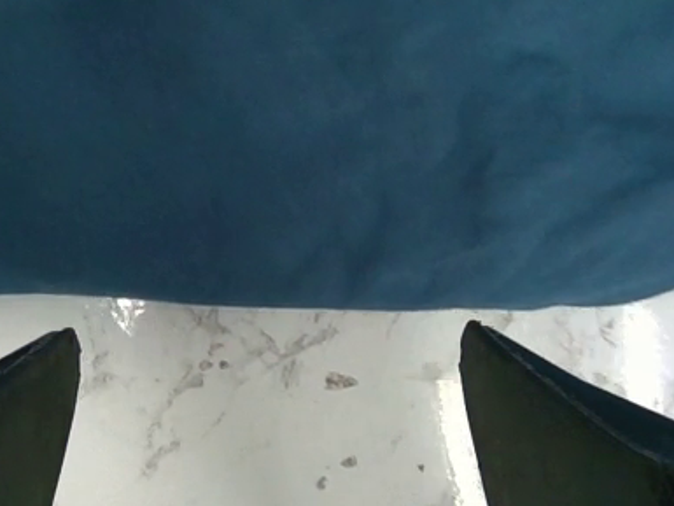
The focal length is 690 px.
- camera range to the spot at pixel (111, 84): 15.8 cm
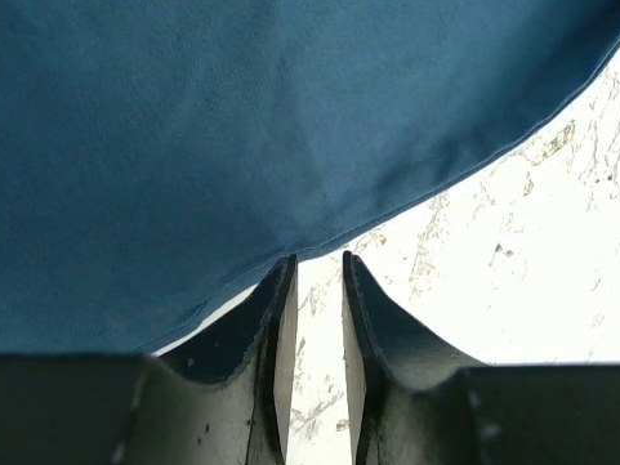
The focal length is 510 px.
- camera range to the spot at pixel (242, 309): 10.2 cm
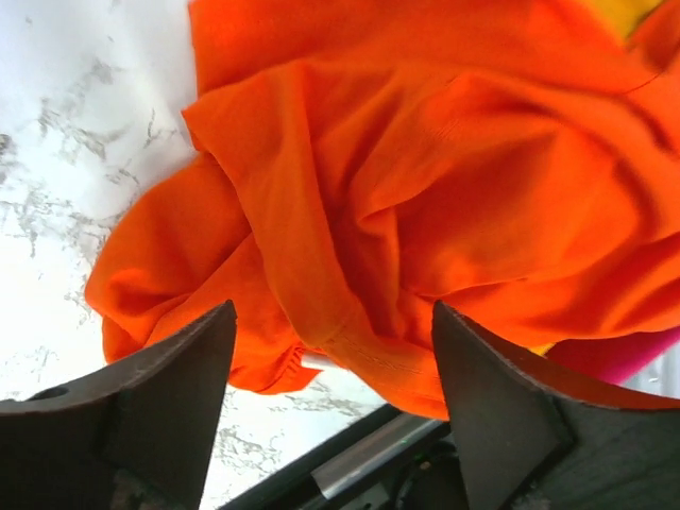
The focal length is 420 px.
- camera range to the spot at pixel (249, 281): 16.8 cm
